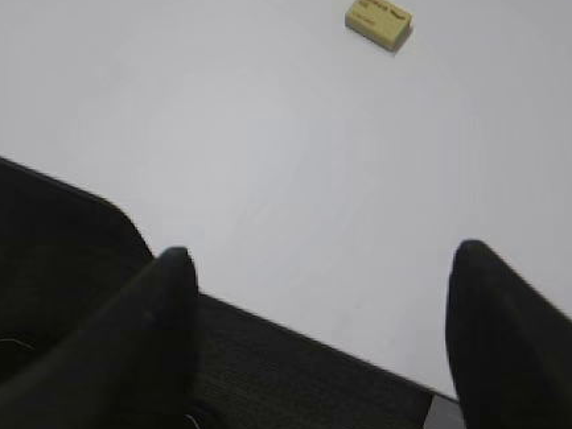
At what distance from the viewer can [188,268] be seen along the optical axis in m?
0.112

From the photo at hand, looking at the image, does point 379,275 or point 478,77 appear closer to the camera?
point 379,275

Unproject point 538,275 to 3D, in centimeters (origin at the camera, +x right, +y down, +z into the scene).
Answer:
(12.3, 3.0, 31.4)

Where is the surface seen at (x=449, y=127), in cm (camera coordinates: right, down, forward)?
(8.7, -4.6, 33.9)

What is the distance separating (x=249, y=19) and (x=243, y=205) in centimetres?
11.1

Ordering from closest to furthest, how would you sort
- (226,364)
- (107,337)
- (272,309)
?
(107,337)
(272,309)
(226,364)

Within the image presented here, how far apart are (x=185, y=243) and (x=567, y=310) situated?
18.8 centimetres

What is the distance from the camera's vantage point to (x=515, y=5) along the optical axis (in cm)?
35.9

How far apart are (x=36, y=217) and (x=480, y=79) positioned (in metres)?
0.887

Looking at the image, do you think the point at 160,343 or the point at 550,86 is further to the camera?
the point at 550,86

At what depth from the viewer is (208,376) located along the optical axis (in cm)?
102.1

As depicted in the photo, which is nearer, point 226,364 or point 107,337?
point 107,337

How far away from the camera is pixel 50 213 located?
1075mm

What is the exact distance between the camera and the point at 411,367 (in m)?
0.305

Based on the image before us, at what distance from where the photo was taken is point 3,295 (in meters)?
1.041

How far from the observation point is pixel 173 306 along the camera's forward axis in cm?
10.4

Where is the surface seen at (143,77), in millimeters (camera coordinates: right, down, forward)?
(-77, -75, 355)

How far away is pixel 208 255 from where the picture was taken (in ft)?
1.066

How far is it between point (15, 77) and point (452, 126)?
0.236 meters

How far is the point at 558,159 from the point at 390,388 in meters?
0.729

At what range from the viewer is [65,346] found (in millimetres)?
89

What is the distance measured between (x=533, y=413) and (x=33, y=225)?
42.39 inches

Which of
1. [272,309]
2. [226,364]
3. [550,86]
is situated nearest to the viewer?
[272,309]
